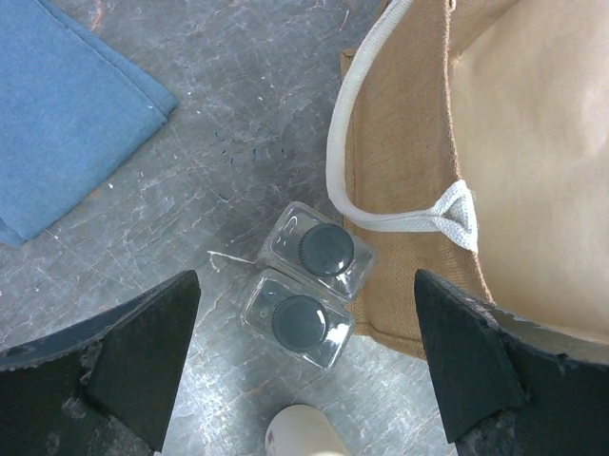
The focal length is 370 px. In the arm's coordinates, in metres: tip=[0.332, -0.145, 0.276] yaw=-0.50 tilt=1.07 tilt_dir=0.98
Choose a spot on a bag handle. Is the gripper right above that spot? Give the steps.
Bag handle: at (451, 216)
Where the gripper would land: (281, 283)
Error right in the image ≈ 0.082 m
Error up in the image ≈ 0.032 m
Image right, in the arm's axes = (cos(yaw), sin(yaw)) = (cos(-0.50), sin(-0.50)) = (0.878, -0.479)
Image up, in the arm's axes = (-sin(yaw), cos(yaw)) = (0.479, 0.878)
Move = error right · image right + error up · image up = 0.082 · (0.878, -0.479) + 0.032 · (0.479, 0.878) = (0.087, -0.011) m
New position = tip + move = (0.332, -0.145) + (0.087, -0.011) = (0.419, -0.156) m
Distance to move = √(0.087² + (-0.011)²) = 0.088 m
Lined up (within 0.02 m)? 0.088 ≥ 0.02, so no
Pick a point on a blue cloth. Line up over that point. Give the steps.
Blue cloth: at (79, 106)
Where the gripper would land: (281, 283)
Error right in the image ≈ -0.190 m
Error up in the image ≈ 0.178 m
Image right, in the arm's axes = (cos(yaw), sin(yaw)) = (cos(-0.50), sin(-0.50)) = (0.878, -0.479)
Image up, in the arm's axes = (-sin(yaw), cos(yaw)) = (0.479, 0.878)
Move = error right · image right + error up · image up = -0.190 · (0.878, -0.479) + 0.178 · (0.479, 0.878) = (-0.082, 0.247) m
New position = tip + move = (0.332, -0.145) + (-0.082, 0.247) = (0.250, 0.102) m
Distance to move = √((-0.082)² + 0.247²) = 0.260 m
Lined up before the move (within 0.02 m)? 0.260 ≥ 0.02, so no
